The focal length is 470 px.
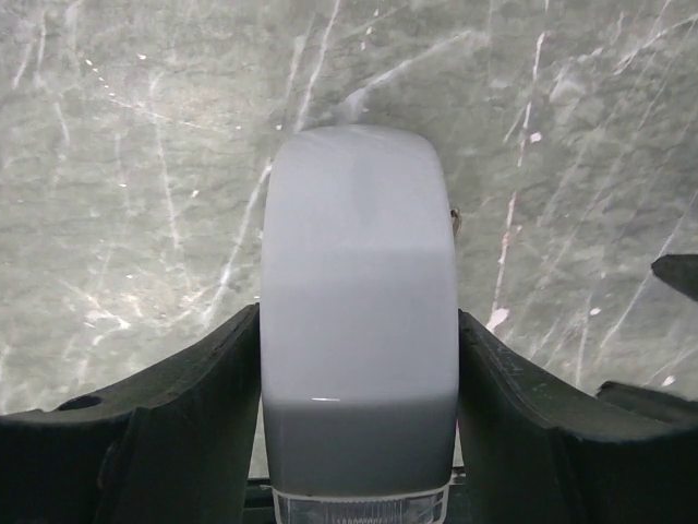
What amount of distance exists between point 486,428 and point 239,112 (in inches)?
9.17

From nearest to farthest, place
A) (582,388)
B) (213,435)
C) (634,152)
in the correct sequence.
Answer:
(213,435), (634,152), (582,388)

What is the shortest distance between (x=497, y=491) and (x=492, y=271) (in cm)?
25.1

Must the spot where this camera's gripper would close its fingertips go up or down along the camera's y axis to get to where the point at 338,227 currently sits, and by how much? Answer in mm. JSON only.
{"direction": "up", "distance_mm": 27}

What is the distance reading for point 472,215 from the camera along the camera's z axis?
30.9cm

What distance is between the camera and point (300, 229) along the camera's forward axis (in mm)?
114

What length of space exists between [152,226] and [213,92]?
0.279ft

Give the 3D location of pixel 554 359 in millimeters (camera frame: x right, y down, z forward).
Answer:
(159, 75, 351)

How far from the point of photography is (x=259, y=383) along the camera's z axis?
0.124 meters

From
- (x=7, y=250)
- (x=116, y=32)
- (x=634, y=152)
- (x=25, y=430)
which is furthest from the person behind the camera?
(x=634, y=152)

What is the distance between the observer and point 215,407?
0.094 m

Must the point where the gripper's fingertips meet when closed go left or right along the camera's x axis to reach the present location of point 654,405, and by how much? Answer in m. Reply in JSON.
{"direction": "right", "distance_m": 0.111}

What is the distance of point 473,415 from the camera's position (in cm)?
10.6

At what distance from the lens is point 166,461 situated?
0.074 m

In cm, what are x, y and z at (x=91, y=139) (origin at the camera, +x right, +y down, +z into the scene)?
(-14.0, -6.7, 26.7)

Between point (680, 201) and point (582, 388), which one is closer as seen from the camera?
point (680, 201)

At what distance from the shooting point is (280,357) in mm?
111

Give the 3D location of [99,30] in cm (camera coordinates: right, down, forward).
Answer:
(-12.9, -12.0, 25.3)

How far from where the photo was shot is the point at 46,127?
0.860 feet

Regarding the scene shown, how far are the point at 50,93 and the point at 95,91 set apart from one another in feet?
0.072

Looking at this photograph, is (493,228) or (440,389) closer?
(440,389)

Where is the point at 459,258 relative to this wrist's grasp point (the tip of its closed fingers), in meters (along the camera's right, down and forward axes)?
(0.071, -0.021, 0.167)

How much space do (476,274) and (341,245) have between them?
228 mm

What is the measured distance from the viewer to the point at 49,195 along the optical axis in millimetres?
272

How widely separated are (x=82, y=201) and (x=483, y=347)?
0.828ft

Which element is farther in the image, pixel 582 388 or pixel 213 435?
pixel 582 388

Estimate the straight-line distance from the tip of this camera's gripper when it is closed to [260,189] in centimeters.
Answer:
16.1
